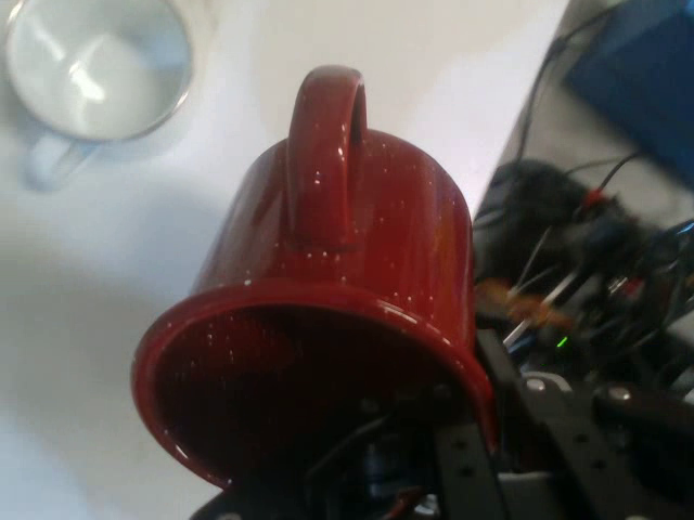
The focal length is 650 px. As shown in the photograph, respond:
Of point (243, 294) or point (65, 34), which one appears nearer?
point (243, 294)

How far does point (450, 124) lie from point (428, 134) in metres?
0.016

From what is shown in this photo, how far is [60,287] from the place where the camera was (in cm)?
38.0

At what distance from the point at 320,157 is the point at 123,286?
0.281 meters

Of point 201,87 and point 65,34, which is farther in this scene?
point 201,87

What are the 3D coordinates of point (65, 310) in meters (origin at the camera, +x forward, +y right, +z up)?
(0.380, -0.162, -0.030)

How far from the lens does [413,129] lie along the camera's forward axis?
1.340 ft

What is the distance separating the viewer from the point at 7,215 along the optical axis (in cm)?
37.5

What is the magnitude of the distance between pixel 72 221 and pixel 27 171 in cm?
3.7

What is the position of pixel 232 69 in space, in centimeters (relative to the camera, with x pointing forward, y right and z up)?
(39.4, -6.9, 11.3)

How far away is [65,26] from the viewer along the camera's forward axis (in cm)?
33.3

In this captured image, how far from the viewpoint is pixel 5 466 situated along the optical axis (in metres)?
0.377

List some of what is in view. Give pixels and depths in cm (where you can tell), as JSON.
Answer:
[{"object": "pale mug", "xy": [99, 66], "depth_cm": 36.9}, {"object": "red mug", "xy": [324, 325]}]

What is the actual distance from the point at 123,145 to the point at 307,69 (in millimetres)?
118

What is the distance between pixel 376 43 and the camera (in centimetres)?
40.7

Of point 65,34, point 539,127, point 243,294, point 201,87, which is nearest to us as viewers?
point 243,294

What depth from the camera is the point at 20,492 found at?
37.8 cm

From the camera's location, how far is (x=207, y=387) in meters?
0.192
